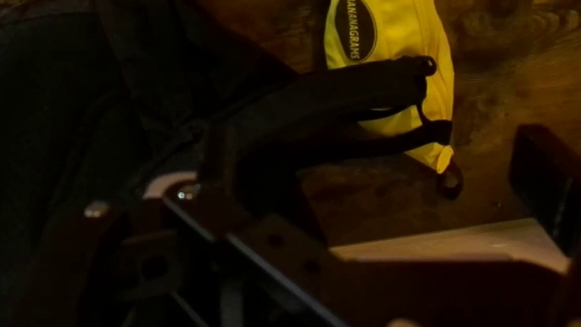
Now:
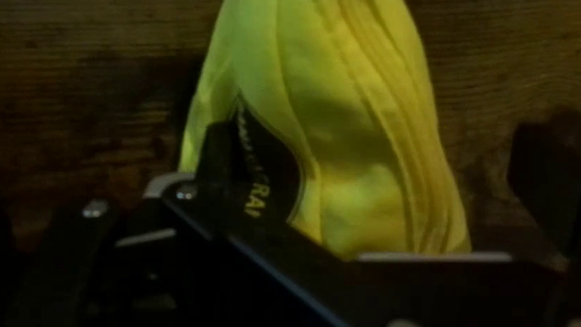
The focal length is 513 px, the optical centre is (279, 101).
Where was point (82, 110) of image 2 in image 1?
[273, 13]
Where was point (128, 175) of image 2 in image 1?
[294, 40]
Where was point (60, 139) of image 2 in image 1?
[264, 27]
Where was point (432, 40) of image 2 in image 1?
out of view
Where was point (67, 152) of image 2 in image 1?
[267, 33]
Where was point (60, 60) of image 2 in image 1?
out of view
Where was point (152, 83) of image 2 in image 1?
out of view
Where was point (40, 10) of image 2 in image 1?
out of view
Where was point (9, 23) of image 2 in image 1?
out of view
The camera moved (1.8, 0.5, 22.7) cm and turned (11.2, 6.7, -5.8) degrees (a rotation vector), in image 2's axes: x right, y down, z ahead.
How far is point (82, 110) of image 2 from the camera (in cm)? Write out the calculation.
In image 1: (273, 13)
Lens distortion: small
Without the rotation = (273, 13) rotated by (-11.2, -6.7, 5.8) degrees = (217, 111)
Parallax in x = 217 - 82 = 135 px
Pixels from centre = 217 - 279 = -62 px
Depth = (focal length × move right - pixels from centre × move ahead) / parallax = (513 × 1.8 - (-62) × 22.7) / 135 = (923.4 - (-1407.4)) / 135 = 2330.8 / 135 = 17.3 cm
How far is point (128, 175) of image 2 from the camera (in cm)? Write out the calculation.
In image 1: (294, 40)
Lens distortion: small
Without the rotation = (294, 40) rotated by (-11.2, -6.7, 5.8) degrees = (235, 139)
Parallax in x = 235 - 128 = 107 px
Pixels from centre = 235 - 279 = -44 px
Depth = (focal length × move right - pixels from centre × move ahead) / parallax = (513 × 1.8 - (-44) × 22.7) / 107 = (923.4 - (-998.8)) / 107 = 1922.2 / 107 = 18.0 cm
